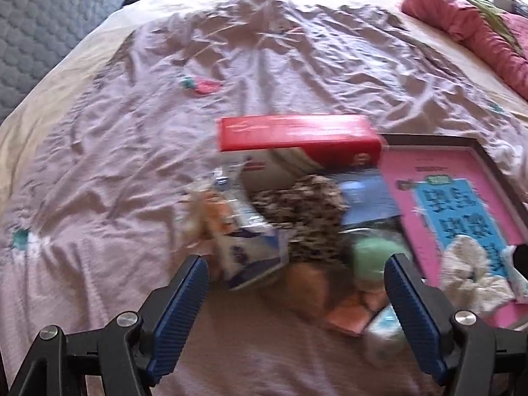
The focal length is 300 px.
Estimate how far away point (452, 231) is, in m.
0.333
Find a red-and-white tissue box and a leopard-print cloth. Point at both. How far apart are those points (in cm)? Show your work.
Red-and-white tissue box: pixel (281, 148), depth ≈ 28.8 cm
Leopard-print cloth: pixel (310, 209), depth ≈ 25.6 cm
Offset across the image ≈ 6.2 cm
Depth offset = 28.8 − 25.6 = 3.2 cm
Straight-line distance = √(offset across the image² + depth offset²) = √(6.2² + 3.2²) = 7.0 cm
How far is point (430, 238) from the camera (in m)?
0.322
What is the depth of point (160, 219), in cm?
29.4
